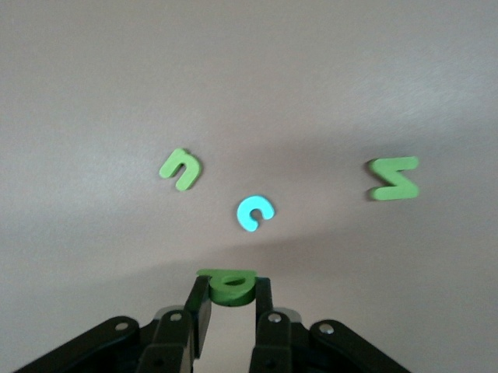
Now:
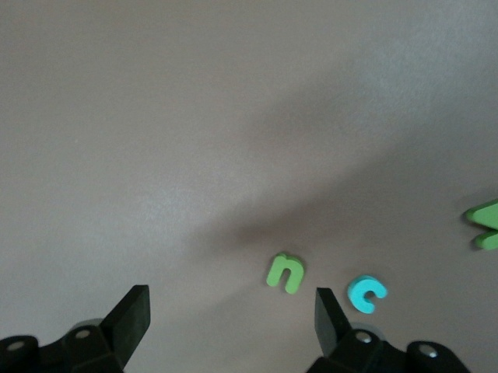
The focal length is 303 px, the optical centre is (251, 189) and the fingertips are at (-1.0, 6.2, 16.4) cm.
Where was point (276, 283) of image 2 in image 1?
[168, 176]
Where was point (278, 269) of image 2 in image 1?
[175, 161]
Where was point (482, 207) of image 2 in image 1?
[384, 158]
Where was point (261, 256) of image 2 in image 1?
[162, 146]
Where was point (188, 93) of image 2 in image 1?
out of view
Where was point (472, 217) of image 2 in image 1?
[373, 164]
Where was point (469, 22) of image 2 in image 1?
out of view
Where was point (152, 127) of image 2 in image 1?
out of view
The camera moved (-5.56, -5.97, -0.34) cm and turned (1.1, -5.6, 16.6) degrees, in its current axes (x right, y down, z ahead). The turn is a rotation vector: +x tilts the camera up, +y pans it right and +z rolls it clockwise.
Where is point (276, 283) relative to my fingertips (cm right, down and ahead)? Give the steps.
In image 1: (168, 176)
Lens distortion: small
Corrected for the turn = (168, 176) rotated by (-1.1, 5.6, -16.6) degrees = (199, 201)
Shift in y = 201 − 283 = -82 px
Pixels from centre = 201 − 189 = 12 px
Depth = (focal length × move down − pixels from centre × move ahead) / shift = (303 × (-5.97) − 12 × (-0.34)) / (-82) = (-1808.91 − (-4.08)) / (-82) = -1804.83 / (-82) = 22.0 cm
Right of the camera = (x − centre x) × depth / focal length = (276 − 251) × 22.0 / 303 = 1.8 cm
Down from the camera = (y − centre y) × depth / focal length = (283 − 189) × 22.0 / 303 = 6.8 cm
Offset = (right, down, depth) − fingertips = (1.8, 6.8, 22.0) − (-1.0, 6.2, 16.4) = (2.8, 0.6, 5.6) cm
Between the fingers? no
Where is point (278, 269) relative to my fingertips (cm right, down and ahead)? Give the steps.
In image 1: (175, 161)
Lens distortion: small
Corrected for the turn = (175, 161) rotated by (-1.1, 5.6, -16.6) degrees = (202, 185)
Shift in y = 185 − 269 = -84 px
Pixels from centre = 185 − 189 = -4 px
Depth = (focal length × move down − pixels from centre × move ahead) / shift = (303 × (-5.97) − (-4) × (-0.34)) / (-84) = (-1808.91 − 1.36) / (-84) = -1810.27 / (-84) = 21.6 cm
Right of the camera = (x − centre x) × depth / focal length = (278 − 251) × 21.6 / 303 = 1.9 cm
Down from the camera = (y − centre y) × depth / focal length = (269 − 189) × 21.6 / 303 = 5.7 cm
Offset = (right, down, depth) − fingertips = (1.9, 5.7, 21.6) − (-1.0, 6.2, 16.4) = (2.9, -0.5, 5.2) cm
Between the fingers? no
